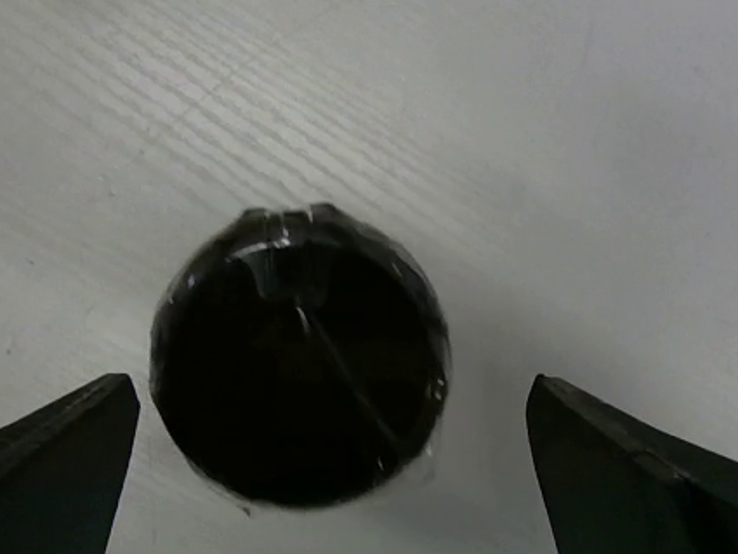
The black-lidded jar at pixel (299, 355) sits 3.4 inches from the camera.
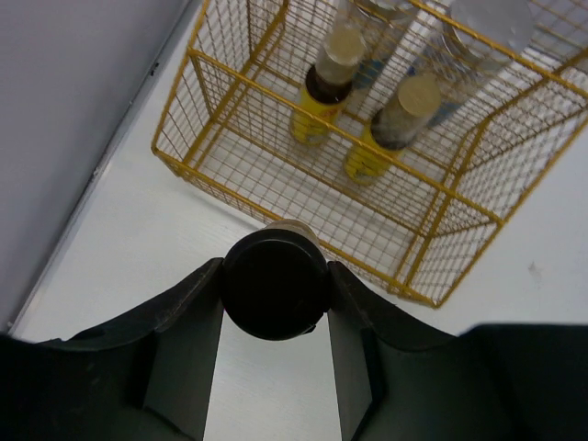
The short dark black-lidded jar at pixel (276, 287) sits 5.2 inches from the camera.
